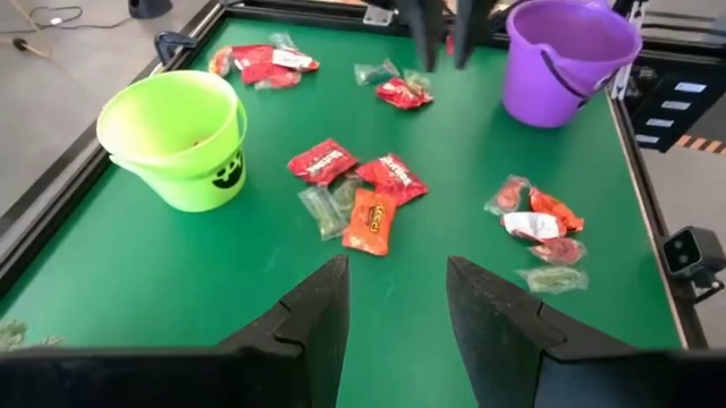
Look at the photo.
Input: Tap the red candy packet located at (326, 160) on its right side, camera view. Does the red candy packet located at (326, 160) end up farther or closer, relative to the pale greenish crinkly-wrapped sweet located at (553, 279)?
Output: farther
Input: Poking the pale greenish crinkly-wrapped sweet so it moves toward the image's vertical centre line: right or left side?
Output: right
Input: If this image were a map with north pointing down, which of the pale greenish crinkly-wrapped sweet or the red candy packet located at (326, 160) would lie further north?
Output: the pale greenish crinkly-wrapped sweet
